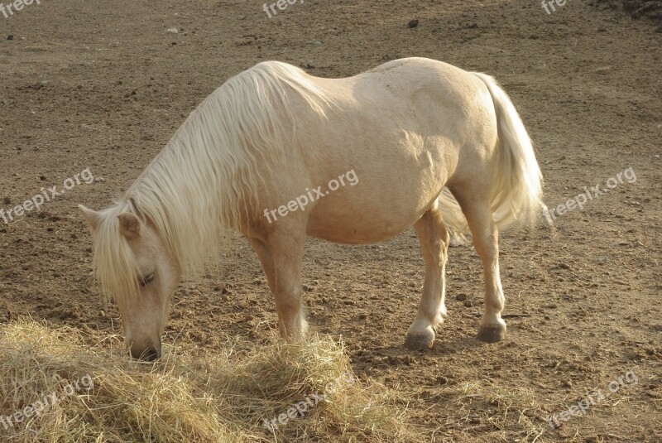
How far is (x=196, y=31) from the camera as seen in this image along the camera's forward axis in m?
13.0

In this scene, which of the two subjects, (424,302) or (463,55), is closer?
(424,302)

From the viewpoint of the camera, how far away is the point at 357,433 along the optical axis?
144 inches

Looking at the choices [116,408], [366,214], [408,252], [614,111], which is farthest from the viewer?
[614,111]

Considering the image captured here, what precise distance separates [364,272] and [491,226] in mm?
1286

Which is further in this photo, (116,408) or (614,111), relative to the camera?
(614,111)

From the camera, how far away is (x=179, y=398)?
3580mm

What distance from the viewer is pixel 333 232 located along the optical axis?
4.43m

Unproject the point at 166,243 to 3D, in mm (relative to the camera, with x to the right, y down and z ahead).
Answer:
(-792, 104, 3717)

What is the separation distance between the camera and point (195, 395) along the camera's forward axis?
373 centimetres

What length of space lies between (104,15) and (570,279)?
11.2 metres

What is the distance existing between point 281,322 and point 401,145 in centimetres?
120

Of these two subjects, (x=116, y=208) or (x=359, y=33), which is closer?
(x=116, y=208)

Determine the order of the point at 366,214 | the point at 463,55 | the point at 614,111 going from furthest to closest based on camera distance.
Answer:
the point at 463,55 > the point at 614,111 > the point at 366,214

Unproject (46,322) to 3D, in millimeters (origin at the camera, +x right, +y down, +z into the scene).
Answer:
(-1849, 657, 5016)

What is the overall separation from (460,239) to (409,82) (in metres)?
1.68

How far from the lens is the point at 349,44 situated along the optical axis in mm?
11820

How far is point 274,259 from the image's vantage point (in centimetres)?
412

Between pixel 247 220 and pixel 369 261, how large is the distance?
221 centimetres

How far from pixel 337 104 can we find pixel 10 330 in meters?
2.25

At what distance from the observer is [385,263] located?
6062 millimetres

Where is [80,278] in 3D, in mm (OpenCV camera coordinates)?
(-1856, 423, 5719)

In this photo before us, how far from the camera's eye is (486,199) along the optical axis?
488 cm
